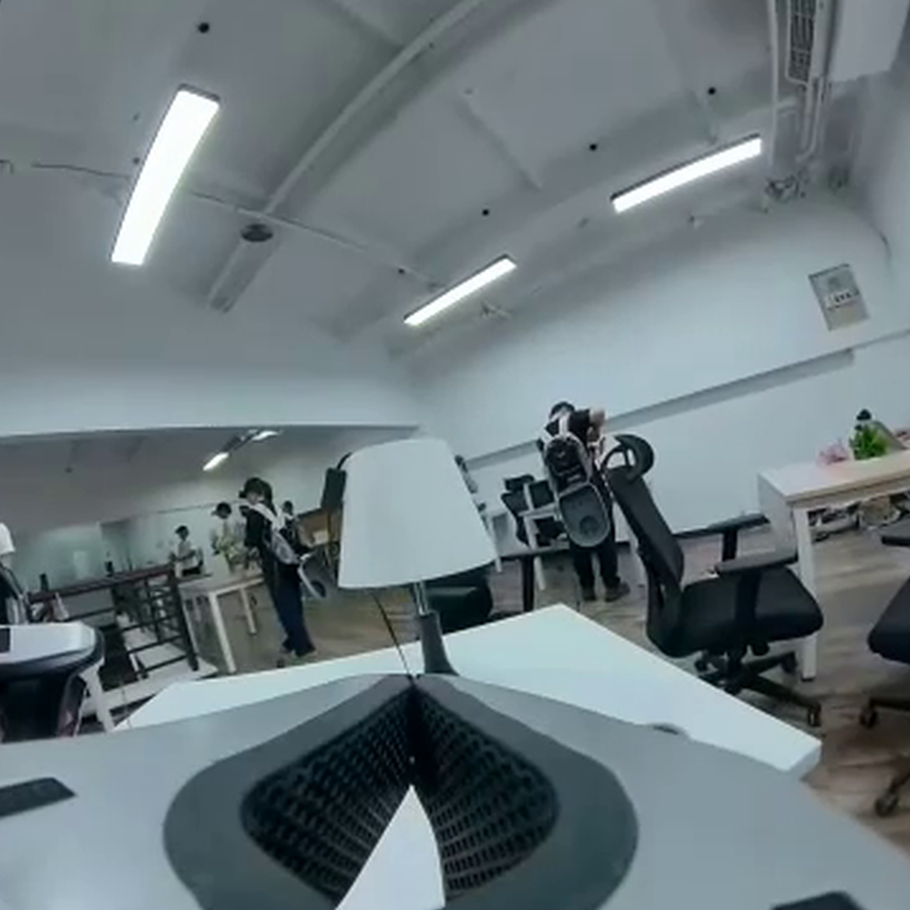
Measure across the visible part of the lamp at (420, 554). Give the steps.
Physical span ≈ 18.3 cm
Edges: (342, 548), (492, 560)
Apparent span = √((492 - 342)² + (560 - 548)²) = 150 px
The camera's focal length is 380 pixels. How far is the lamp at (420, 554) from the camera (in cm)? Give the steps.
Depth = focal length × physical span / apparent span = 380 × 18.3 / 150 = 46.4 cm
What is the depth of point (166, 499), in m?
4.604
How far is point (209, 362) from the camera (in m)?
3.378
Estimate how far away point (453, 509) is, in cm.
46.7
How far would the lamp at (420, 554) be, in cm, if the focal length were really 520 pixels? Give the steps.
Depth = focal length × physical span / apparent span = 520 × 18.3 / 150 = 63.4 cm
